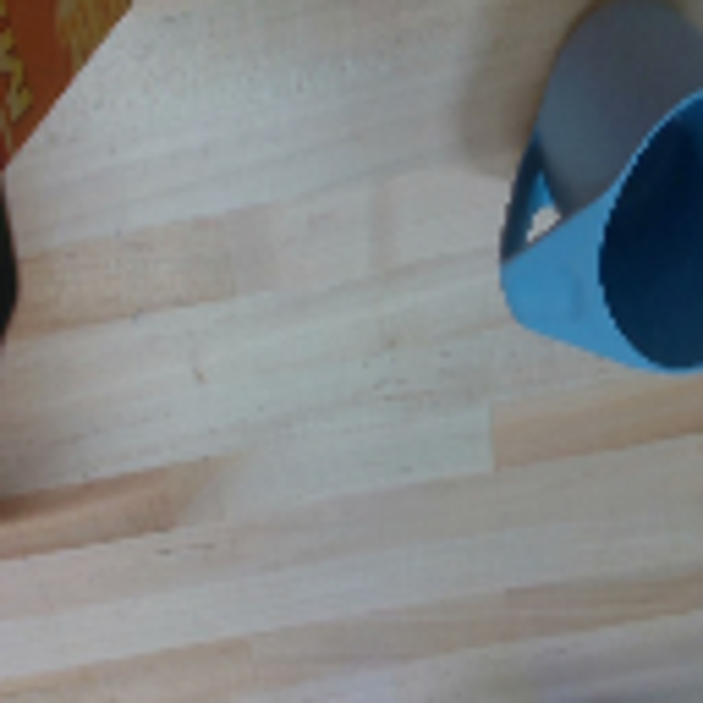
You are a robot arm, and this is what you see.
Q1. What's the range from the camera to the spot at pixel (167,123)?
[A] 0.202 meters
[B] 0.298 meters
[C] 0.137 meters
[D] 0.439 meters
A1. B

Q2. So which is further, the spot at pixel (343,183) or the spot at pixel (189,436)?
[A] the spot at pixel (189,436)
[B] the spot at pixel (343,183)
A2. A

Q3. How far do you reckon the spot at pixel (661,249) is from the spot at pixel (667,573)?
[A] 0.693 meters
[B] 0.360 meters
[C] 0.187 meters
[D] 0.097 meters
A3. C

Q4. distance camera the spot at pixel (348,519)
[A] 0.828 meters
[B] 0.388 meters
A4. B

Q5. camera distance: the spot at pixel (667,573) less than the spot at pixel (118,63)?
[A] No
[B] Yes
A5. A

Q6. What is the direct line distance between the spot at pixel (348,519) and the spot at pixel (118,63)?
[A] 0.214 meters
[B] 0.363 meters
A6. A

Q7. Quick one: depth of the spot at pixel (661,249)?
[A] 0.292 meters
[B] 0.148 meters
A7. A

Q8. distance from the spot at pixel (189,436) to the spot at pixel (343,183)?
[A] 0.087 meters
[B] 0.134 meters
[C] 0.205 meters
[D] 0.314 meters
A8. B

